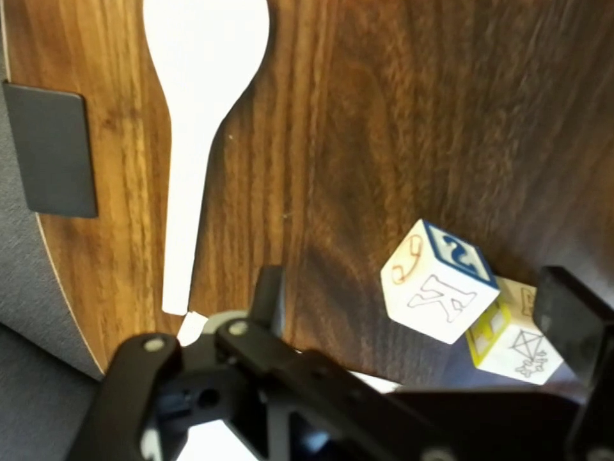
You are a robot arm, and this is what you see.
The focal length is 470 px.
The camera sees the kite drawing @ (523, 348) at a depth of 18.0 centimeters.
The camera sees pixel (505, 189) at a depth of 17.8 centimeters.
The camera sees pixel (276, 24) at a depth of 15.1 centimeters.
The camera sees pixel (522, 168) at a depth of 17.3 centimeters.
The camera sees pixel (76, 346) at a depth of 109.2 centimeters.
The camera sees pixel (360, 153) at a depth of 17.3 centimeters.
